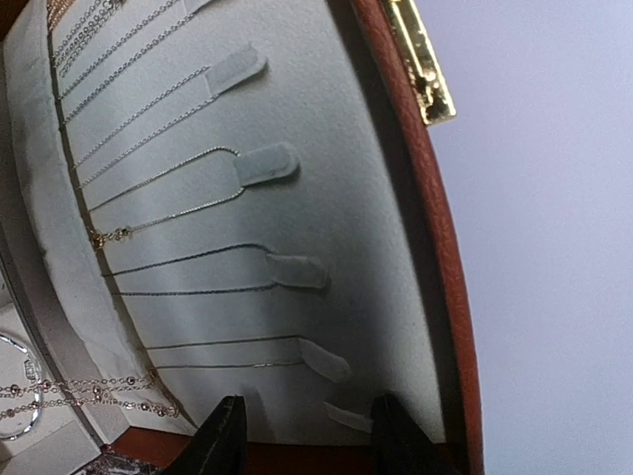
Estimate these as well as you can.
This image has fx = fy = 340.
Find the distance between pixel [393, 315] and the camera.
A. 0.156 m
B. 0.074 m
B
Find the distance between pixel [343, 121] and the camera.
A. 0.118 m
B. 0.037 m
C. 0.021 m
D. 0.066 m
D
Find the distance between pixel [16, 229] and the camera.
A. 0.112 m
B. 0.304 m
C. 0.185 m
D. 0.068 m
A
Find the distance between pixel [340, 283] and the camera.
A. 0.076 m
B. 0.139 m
A
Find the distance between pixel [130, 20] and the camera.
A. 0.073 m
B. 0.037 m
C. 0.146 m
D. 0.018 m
A
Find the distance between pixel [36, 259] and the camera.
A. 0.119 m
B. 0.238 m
A
